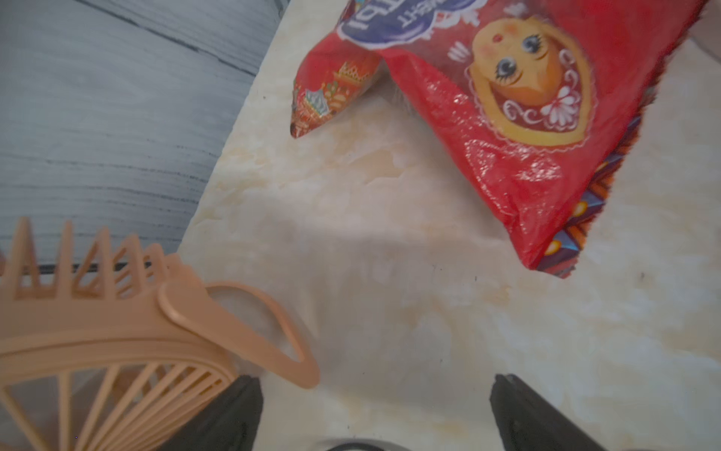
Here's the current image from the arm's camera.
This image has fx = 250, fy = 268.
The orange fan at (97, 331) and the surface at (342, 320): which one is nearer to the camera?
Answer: orange fan at (97, 331)
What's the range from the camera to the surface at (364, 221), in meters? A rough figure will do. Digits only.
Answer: 0.17
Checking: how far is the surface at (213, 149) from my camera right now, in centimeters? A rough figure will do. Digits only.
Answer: 27
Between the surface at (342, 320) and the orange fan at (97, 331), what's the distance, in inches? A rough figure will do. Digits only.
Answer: 4
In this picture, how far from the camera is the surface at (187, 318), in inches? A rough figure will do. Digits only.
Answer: 3
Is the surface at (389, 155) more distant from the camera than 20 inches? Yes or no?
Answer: No.
